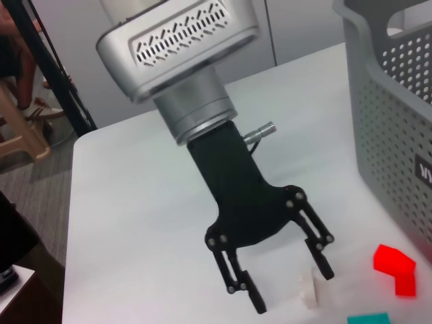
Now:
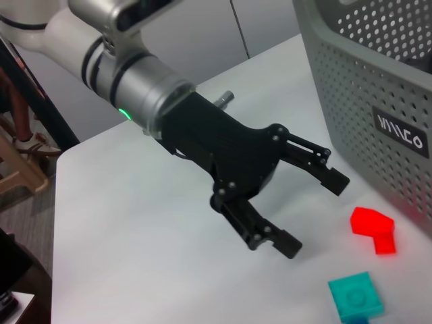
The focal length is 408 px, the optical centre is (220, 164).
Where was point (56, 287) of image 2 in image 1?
[69, 278]
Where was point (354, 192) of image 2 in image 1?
[379, 227]
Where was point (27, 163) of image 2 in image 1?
[30, 129]
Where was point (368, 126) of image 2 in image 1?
[407, 170]
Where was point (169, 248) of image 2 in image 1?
[185, 255]
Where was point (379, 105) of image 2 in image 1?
[423, 155]
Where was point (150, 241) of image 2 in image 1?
[167, 245]
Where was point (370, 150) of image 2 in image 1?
[403, 192]
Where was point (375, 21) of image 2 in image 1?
[418, 57]
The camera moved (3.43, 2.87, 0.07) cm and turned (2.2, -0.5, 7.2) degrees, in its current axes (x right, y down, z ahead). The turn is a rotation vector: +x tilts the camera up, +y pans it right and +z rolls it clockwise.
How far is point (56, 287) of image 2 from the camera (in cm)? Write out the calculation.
Same point in image 1: (69, 278)
Lens distortion: small
With the camera's turn undone = (69, 278) rotated by (-2.2, 0.5, -7.2) degrees = (88, 313)
Disparity in x = 88 - 56 = 32 px
Pixels from centre = 88 - 220 = -132 px
Depth = (focal length × move right - pixels from centre × move ahead) / disparity = (408 × 3.43 - (-132) × 0.07) / 32 = (1399.44 - (-9.24)) / 32 = 1408.68 / 32 = 44.0 cm
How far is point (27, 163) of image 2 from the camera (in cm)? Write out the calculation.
Same point in image 1: (30, 129)
Lens distortion: small
With the camera's turn undone = (30, 129) rotated by (-2.2, 0.5, -7.2) degrees = (33, 169)
Disparity in x = 33 - 27 = 6 px, too small to triangulate
Depth by eye ≈ 216.2 cm
